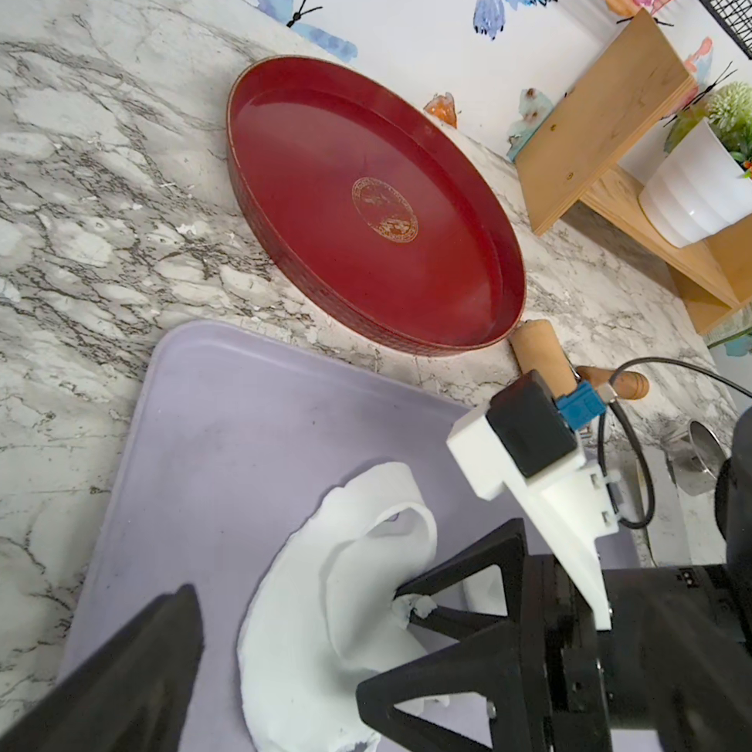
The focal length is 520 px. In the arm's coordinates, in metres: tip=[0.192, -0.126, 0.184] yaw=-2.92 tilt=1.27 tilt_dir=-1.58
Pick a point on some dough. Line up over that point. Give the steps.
Dough: pixel (303, 624)
Spot straight below the gripper: (154, 727)
Error right in the picture ≈ 0.056 m
Error up in the picture ≈ 0.041 m
Picture right, in the arm's axes = (cos(yaw), sin(yaw)) = (cos(-2.92), sin(-2.92)) = (-0.976, -0.220)
Picture up, in the arm's axes = (-sin(yaw), cos(yaw)) = (0.220, -0.976)
Move = error right * picture right + error up * picture up = 0.056 * (-0.976, -0.220) + 0.041 * (0.220, -0.976) = (-0.046, -0.052) m
Target = tip + move = (0.192, -0.126) + (-0.046, -0.052) = (0.146, -0.178) m
Distance to move = sqrt((-0.046)^2 + (-0.052)^2) = 0.069 m
Lined up before moving (within 0.02 m)? 0.069 >= 0.02, so no
